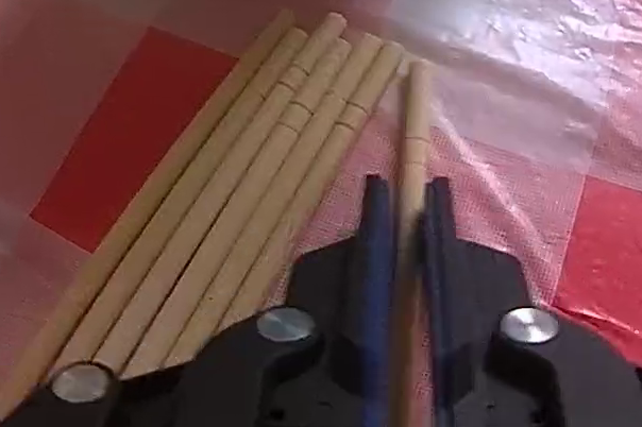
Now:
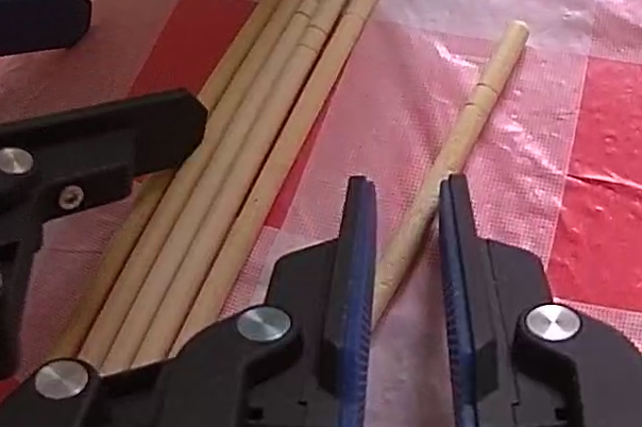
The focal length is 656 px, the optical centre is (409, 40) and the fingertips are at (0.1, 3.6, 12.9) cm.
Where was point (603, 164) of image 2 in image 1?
[589, 297]
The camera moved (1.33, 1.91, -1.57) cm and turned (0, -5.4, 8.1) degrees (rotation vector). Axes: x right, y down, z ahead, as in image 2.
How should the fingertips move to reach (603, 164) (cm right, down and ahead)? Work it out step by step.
In image 1: (589, 297)
Lens distortion: too large to triangulate
Depth by eye ≈ 13.2 cm
Right of the camera ≈ 4.1 cm
Down from the camera ≈ 2.6 cm
Offset = (right, down, depth) - fingertips = (4.1, 2.6, 13.2) - (0.1, 3.6, 12.9) = (4.0, -1.0, 0.3) cm
Between the fingers? maybe
